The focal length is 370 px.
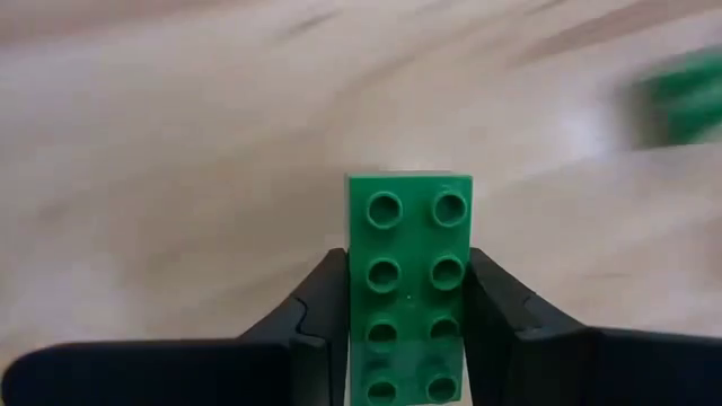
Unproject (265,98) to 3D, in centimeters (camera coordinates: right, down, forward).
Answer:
(-3.2, -3.6, 12.1)

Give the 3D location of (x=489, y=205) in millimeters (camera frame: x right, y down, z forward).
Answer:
(49, 0, 144)

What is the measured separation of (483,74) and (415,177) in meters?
0.08

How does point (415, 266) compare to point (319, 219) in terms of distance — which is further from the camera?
point (319, 219)

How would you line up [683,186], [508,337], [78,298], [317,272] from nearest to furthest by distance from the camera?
[508,337] < [317,272] < [78,298] < [683,186]

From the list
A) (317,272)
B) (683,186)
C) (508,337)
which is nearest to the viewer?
(508,337)

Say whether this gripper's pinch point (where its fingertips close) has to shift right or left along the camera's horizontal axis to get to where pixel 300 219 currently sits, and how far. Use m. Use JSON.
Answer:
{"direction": "left", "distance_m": 0.032}

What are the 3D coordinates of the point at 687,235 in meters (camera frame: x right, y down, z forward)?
(0.153, 0.014, 0.170)

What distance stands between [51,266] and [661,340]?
14.5cm

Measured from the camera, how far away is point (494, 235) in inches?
5.73

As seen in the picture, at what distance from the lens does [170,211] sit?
0.383 ft

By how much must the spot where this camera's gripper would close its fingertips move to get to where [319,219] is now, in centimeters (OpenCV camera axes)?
(-2.5, -1.4, 1.9)

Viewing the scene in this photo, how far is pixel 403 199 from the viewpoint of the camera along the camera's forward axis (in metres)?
0.09

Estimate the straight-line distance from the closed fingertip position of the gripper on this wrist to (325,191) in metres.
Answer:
0.04

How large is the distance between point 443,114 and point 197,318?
112 millimetres

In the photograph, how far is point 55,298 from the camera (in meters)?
0.11

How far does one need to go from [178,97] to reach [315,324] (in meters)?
0.09

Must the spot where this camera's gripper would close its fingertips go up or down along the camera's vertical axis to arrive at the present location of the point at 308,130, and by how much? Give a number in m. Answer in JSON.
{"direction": "up", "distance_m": 0.045}

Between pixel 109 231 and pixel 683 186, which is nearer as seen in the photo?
pixel 109 231

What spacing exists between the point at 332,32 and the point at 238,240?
0.254ft

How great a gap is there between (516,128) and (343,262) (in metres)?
0.09

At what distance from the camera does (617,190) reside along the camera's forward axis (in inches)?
6.24

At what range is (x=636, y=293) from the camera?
0.544 ft

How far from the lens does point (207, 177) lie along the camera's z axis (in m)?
0.12

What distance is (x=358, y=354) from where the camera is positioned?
0.09 meters

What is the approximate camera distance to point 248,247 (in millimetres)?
123

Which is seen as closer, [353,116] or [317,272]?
[317,272]
